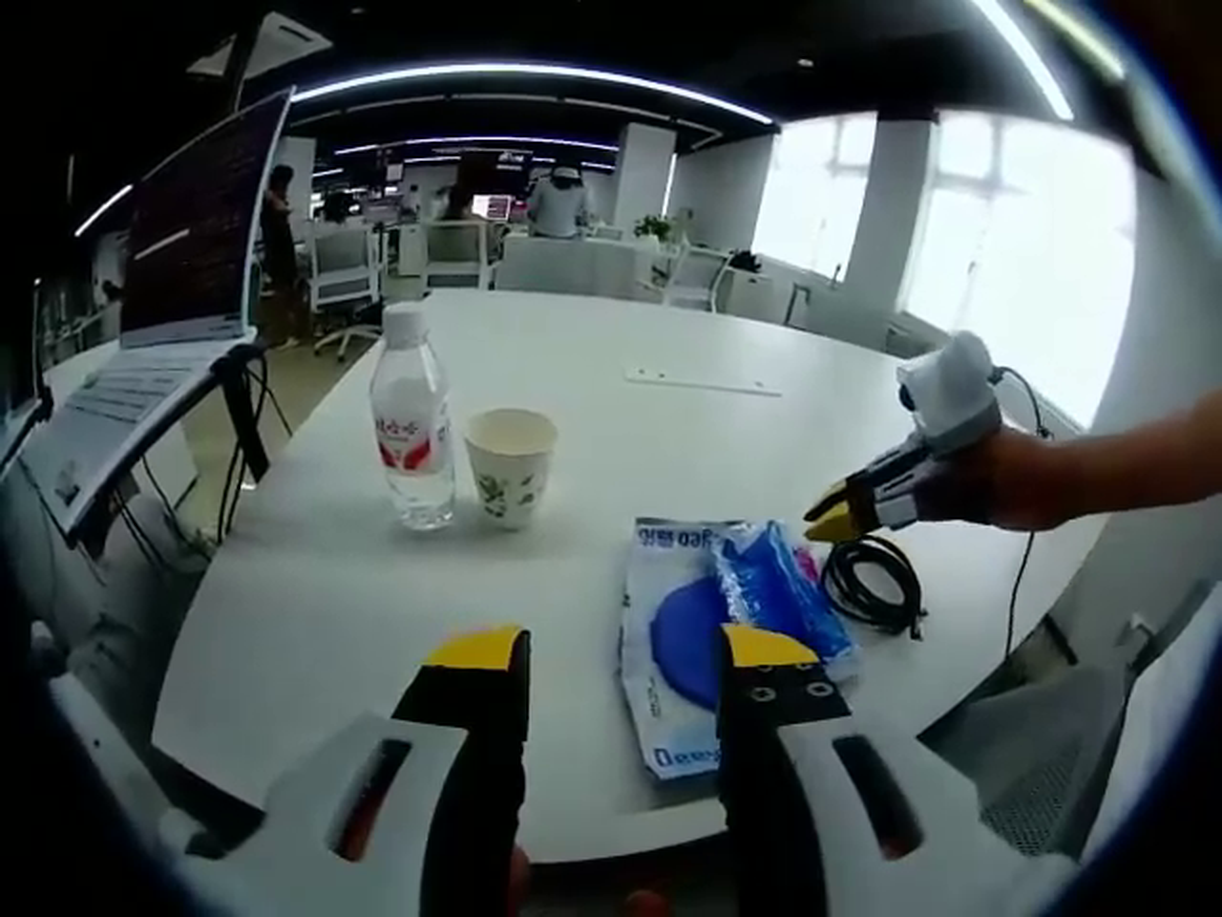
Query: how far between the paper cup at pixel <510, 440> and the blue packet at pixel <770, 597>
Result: About 23.7 cm, straight-line.
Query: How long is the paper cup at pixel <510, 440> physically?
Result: It comes to about 9.6 cm.
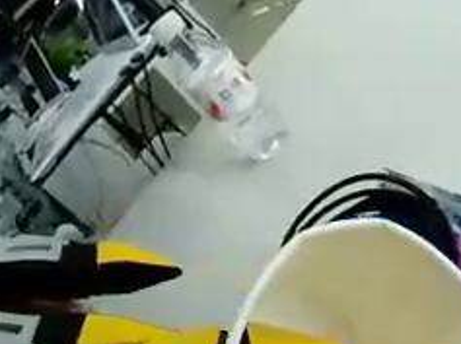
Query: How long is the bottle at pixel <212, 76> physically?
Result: It comes to about 17.0 cm.
